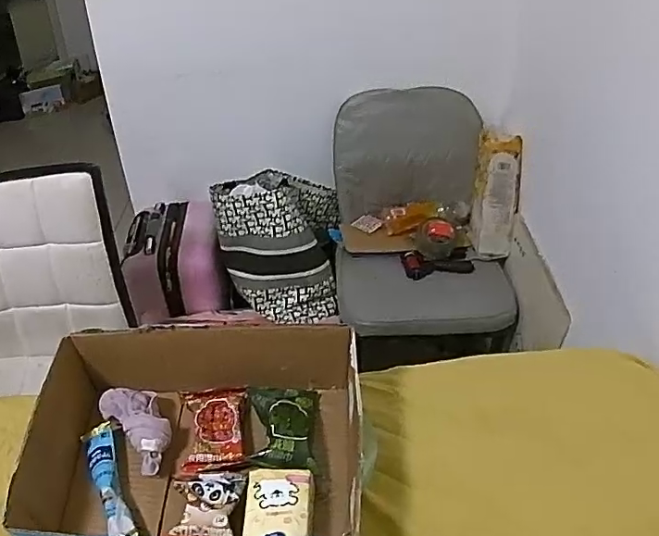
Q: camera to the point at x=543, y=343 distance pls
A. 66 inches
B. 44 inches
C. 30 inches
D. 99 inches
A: B.
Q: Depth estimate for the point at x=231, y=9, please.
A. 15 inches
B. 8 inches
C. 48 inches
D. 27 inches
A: C.
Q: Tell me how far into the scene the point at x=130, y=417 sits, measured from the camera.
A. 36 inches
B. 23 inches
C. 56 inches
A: B.
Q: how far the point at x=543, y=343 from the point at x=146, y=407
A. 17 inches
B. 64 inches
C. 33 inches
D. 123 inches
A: C.
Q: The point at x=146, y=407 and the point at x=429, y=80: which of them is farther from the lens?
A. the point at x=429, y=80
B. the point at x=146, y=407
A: A.
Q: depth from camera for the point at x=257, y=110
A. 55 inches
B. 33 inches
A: A.
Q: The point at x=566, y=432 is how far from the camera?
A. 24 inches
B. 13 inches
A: A.
